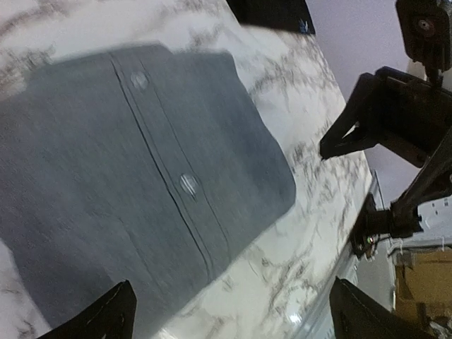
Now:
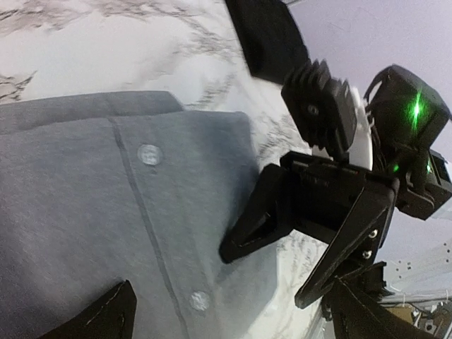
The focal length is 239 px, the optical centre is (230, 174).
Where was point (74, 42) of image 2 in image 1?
[79, 19]
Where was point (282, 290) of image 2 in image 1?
[297, 213]
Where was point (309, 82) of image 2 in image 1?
moved
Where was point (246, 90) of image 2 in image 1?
[236, 35]
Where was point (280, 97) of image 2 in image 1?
[276, 41]
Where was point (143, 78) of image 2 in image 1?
[137, 34]
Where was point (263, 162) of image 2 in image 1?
[261, 94]
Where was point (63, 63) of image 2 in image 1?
[73, 34]
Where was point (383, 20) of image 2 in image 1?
out of view
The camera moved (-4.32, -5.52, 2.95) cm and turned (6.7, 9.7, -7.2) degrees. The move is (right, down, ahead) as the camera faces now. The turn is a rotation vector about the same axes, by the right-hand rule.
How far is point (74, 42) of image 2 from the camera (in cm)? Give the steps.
Match in image 1: (79, 19)
Lens distortion: too large to triangulate
Depth ~ 12.4 cm
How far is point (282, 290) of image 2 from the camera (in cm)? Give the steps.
Match in image 1: (297, 213)
Lens distortion: too large to triangulate
Depth ~ 29.2 cm
